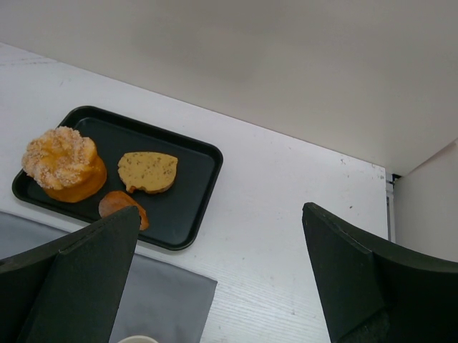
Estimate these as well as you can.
lateral delta fingertips to the ridged orange pastry located at x=62, y=161
[cm] Positive means left.
=> 28.1
Measure how far the bread located at x=148, y=171 is from the gripper's fingertips. [cm]
=> 42.6
What is the Euclidean distance from the gripper fingertips to the black tray located at x=175, y=211? [cm]
=> 40.4
Tell me the distance from the camera to the ridged orange pastry located at x=62, y=161. [cm]
=> 48.1
